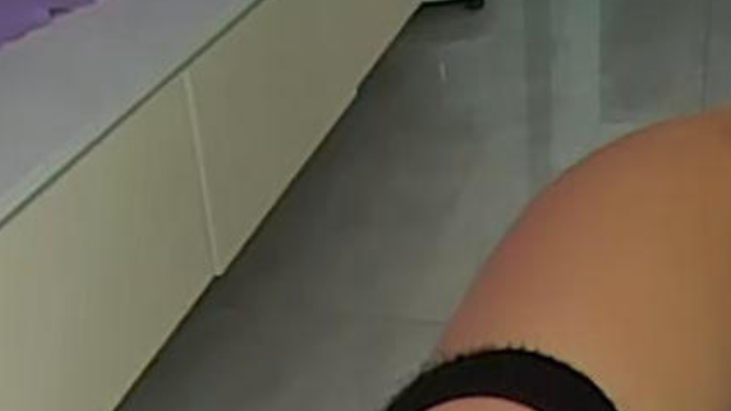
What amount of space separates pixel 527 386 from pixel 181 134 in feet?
2.683

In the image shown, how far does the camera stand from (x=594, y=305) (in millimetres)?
323

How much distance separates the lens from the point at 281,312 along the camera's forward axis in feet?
5.051

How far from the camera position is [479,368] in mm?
246

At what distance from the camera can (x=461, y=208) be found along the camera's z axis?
1.617 m

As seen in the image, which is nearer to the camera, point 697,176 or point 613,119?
point 697,176

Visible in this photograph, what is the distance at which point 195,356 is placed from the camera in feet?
4.618

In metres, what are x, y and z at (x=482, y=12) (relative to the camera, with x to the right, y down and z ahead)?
(0.283, -0.464, 2.797)

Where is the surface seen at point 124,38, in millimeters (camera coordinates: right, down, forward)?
(-264, -182, 1277)

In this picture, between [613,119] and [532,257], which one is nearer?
[532,257]

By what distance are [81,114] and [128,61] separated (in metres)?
0.080

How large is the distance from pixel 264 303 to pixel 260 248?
0.251 feet

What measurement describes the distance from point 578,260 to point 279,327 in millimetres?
1232

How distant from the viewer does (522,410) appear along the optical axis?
0.225m

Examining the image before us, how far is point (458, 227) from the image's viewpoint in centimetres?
158.6

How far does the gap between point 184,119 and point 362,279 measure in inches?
19.46

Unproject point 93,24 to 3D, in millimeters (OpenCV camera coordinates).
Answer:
(-282, -187, 1212)

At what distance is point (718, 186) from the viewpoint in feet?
1.068

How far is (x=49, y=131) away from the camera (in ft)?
4.220

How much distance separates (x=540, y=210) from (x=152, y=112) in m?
0.699
